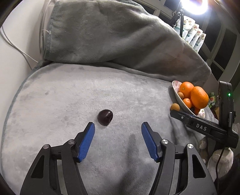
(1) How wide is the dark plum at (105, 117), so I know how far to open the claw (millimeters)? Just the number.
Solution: 23
